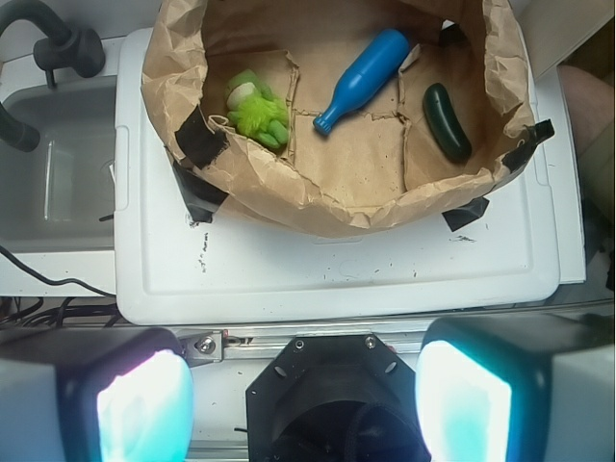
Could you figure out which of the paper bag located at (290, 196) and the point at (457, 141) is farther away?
The point at (457, 141) is deeper.
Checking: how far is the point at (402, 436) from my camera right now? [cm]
Roughly 18.9 cm.
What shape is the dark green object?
It is long and rounded at the ends, like a cucumber.
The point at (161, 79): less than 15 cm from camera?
No.
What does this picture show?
A gripper camera looks down at an open brown paper bag holding a few items, set on a white plastic surface beside a grey sink.
